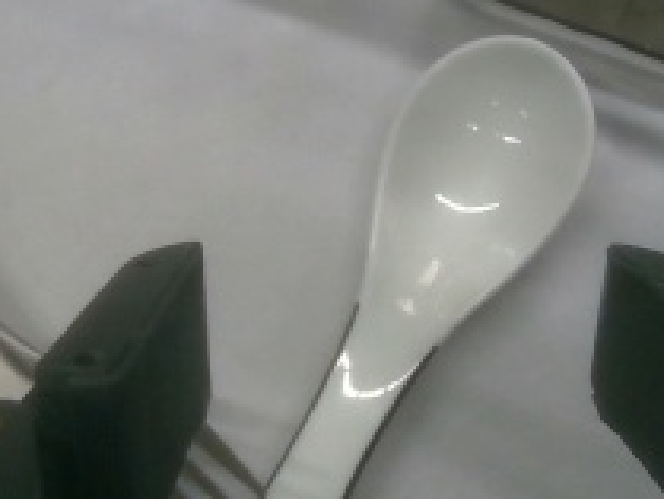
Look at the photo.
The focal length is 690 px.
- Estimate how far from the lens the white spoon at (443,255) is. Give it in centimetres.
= 14.9
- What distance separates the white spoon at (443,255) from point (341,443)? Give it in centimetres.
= 4.5
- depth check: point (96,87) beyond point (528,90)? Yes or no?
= Yes
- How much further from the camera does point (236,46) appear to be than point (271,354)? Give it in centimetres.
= 3.0
